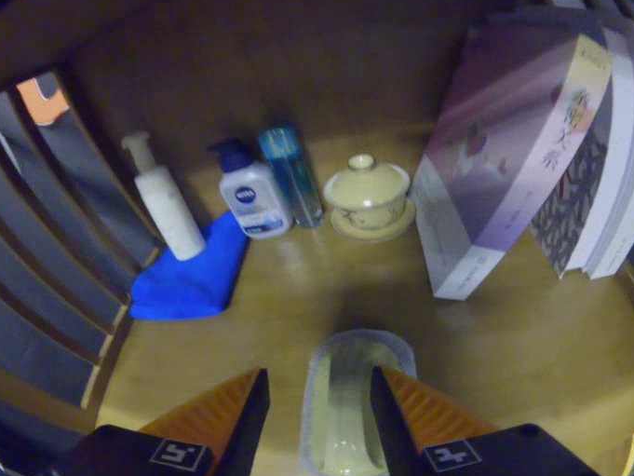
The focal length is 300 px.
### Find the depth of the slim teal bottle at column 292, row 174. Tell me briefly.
Roughly 29.5 cm from the viewpoint.

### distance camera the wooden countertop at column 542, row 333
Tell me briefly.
That's 16.7 cm.

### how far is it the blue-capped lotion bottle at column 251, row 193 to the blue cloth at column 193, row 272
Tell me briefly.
I get 11.8 cm.

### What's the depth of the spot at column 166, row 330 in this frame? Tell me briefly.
I'd say 27.8 cm.

